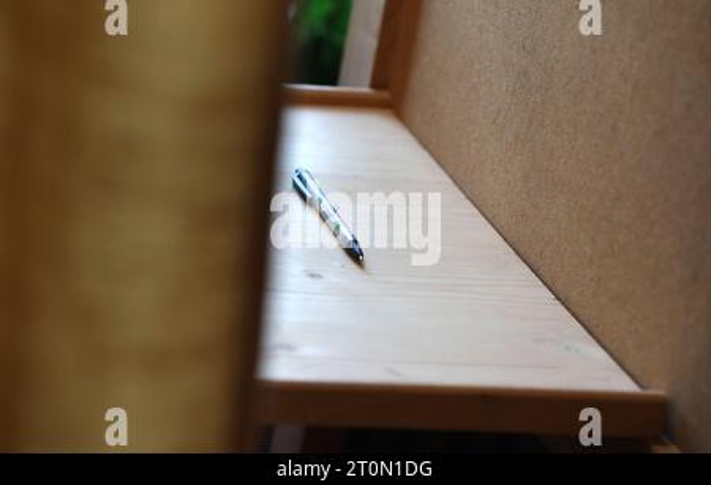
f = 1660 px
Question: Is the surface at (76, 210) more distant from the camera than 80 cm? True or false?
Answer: False.

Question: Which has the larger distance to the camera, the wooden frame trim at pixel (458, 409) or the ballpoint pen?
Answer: ballpoint pen

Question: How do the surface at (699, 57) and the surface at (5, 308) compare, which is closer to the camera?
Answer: surface at (5, 308)

